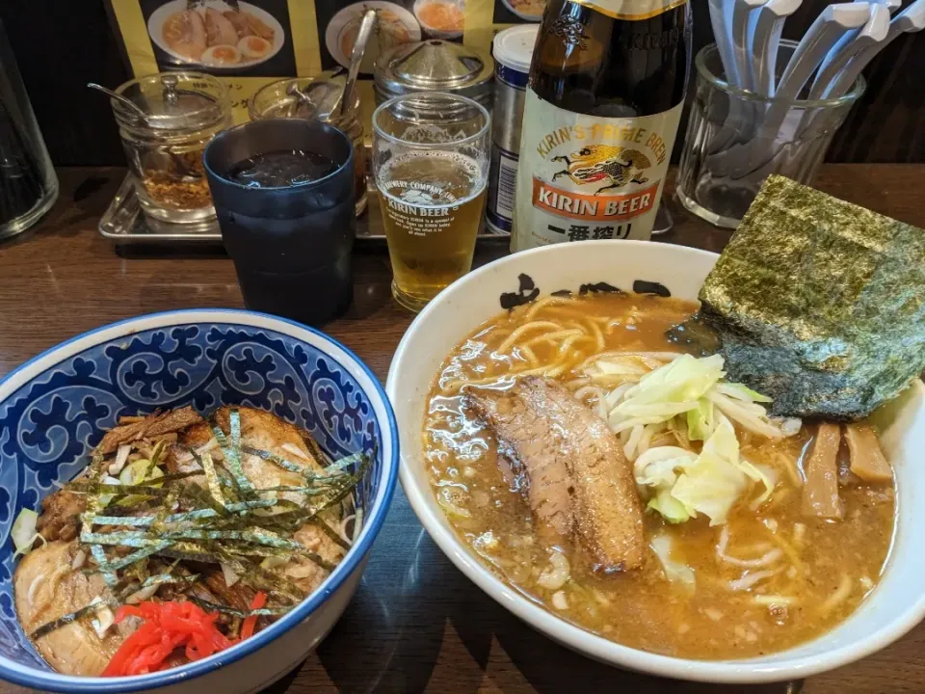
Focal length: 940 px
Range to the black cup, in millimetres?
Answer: About 420 mm
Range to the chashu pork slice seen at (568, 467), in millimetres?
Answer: About 368 mm
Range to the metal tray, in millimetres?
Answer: About 505 mm
